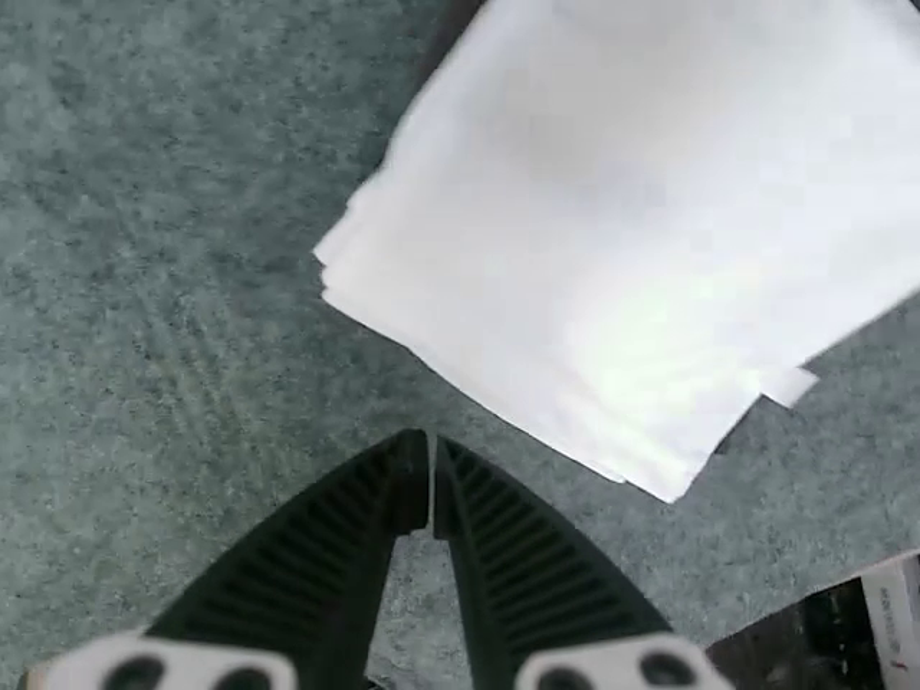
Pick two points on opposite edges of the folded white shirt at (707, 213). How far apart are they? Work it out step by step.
True span ≈ 14.4 cm
Edge pixels: (456, 45), (868, 321)
Apparent span = √((868 − 456)² + (321 − 45)²) = 496 px
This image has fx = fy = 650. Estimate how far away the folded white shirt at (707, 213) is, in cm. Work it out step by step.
Depth = focal length × true span ÷ apparent span = 650 × 14.4 ÷ 496 = 18.9 cm
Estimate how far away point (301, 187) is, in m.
0.230
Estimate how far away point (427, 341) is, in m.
0.195
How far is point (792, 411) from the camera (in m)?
0.271
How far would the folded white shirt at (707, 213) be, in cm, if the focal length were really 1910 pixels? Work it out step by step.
Depth = focal length × true span ÷ apparent span = 1910 × 14.4 ÷ 496 = 55.5 cm
